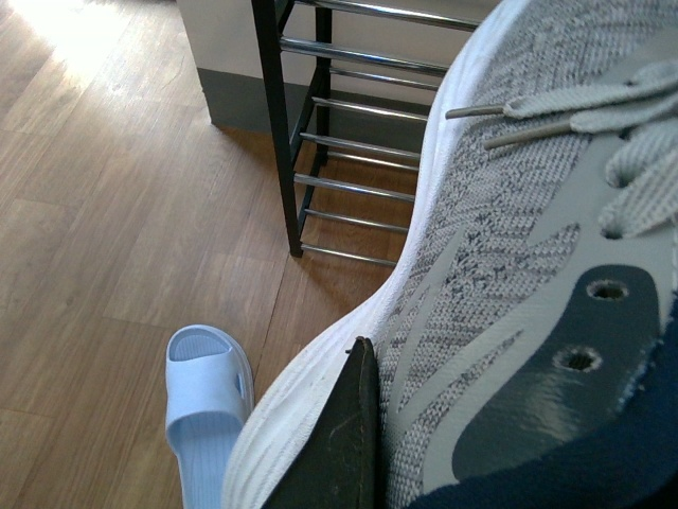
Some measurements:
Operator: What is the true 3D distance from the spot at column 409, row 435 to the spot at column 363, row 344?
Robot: 0.024 meters
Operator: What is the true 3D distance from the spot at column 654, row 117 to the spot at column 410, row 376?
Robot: 0.067 meters
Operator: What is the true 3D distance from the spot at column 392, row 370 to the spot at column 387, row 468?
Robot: 0.018 meters
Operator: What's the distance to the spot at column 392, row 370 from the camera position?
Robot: 0.082 meters
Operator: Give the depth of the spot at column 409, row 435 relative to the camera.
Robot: 0.069 meters
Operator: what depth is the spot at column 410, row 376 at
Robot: 0.078 meters
